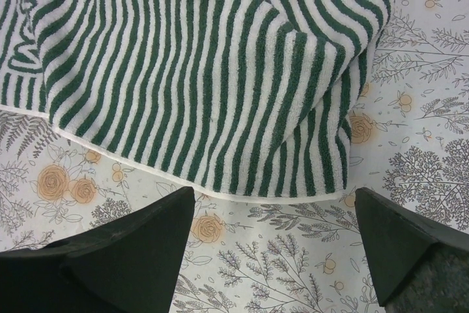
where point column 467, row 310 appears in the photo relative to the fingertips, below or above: below
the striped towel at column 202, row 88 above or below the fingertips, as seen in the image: above
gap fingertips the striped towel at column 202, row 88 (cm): 17
